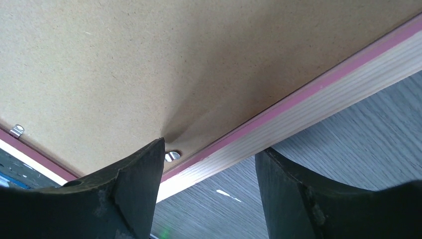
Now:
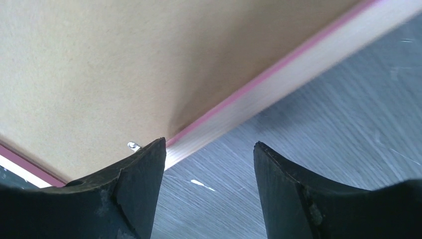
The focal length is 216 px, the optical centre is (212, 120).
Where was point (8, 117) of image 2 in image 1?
[41, 126]
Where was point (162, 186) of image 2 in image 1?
[186, 194]
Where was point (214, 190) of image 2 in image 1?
[241, 201]
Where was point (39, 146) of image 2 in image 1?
[68, 153]
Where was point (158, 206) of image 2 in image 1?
[183, 212]
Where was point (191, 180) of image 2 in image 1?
[216, 190]
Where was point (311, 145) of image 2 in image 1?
[352, 161]
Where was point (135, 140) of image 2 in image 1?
hidden
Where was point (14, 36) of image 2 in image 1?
[42, 49]
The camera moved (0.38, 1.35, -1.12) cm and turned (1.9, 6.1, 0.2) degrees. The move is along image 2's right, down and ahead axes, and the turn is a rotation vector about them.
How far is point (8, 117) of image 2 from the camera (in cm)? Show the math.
Same point in image 1: (41, 126)
Lens distortion: small
Corrected for the turn = (41, 126) rotated by (-1.9, -6.1, -0.2) degrees = (0, 135)
Shift in y = 135 - 117 = 18 px
Pixels from centre = 135 - 120 = 15 px
Depth = (focal length · move down - pixels from centre · move ahead) / shift = (216 · 1.35 - 15 · (-1.12)) / 18 = (291.6 - (-16.8)) / 18 = 308.4 / 18 = 17.1 cm
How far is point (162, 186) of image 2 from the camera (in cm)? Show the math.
Same point in image 1: (186, 194)
Lens distortion: small
Corrected for the turn = (186, 194) rotated by (-1.9, -6.1, -0.2) degrees = (162, 204)
Shift in y = 204 - 186 = 18 px
Pixels from centre = 204 - 120 = 84 px
Depth = (focal length · move down - pixels from centre · move ahead) / shift = (216 · 1.35 - 84 · (-1.12)) / 18 = (291.6 - (-94.08)) / 18 = 385.68 / 18 = 21.4 cm
